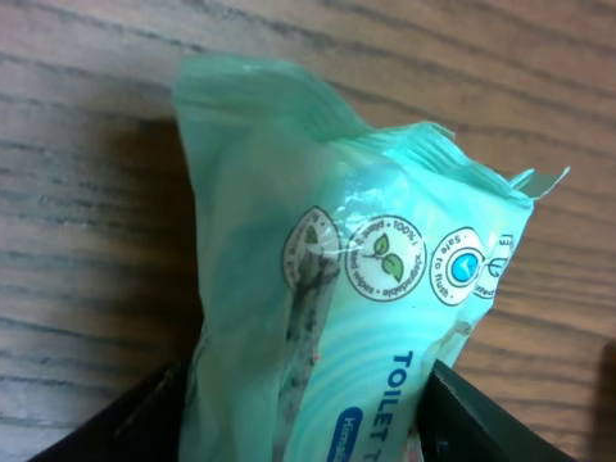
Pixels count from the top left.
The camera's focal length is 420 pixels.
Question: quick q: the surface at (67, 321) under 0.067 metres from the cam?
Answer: No

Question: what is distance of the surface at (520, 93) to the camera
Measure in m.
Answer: Somewhere near 0.117 metres.

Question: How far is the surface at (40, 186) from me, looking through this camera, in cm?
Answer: I'd say 8.4 centimetres.

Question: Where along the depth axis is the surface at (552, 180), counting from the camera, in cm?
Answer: I'd say 12.6 centimetres.

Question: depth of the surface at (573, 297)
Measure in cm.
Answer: I'd say 13.7 centimetres.

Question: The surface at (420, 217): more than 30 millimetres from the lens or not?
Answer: Yes

